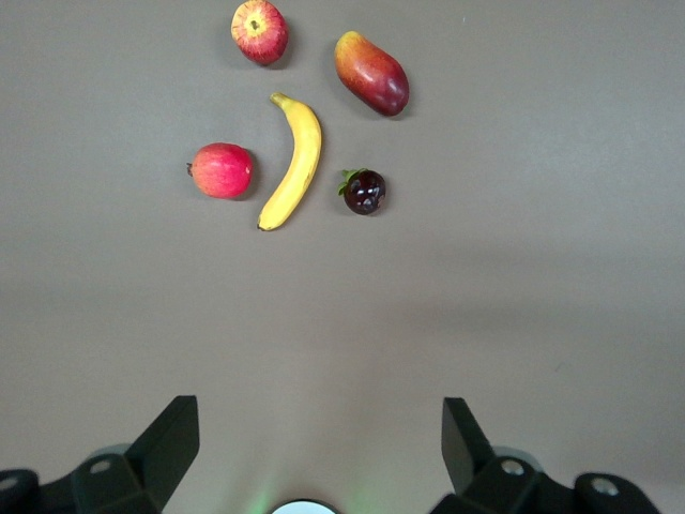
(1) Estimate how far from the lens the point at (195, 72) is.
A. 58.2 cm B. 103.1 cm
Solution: A.
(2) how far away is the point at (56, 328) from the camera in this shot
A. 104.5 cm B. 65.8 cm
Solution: B.
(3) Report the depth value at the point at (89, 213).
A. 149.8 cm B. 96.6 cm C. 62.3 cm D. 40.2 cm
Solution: C.
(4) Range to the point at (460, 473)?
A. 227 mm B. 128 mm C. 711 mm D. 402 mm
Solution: B.
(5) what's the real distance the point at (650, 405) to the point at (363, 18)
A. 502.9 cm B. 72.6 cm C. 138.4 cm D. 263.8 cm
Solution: B.
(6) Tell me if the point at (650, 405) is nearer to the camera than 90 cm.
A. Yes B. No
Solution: A.
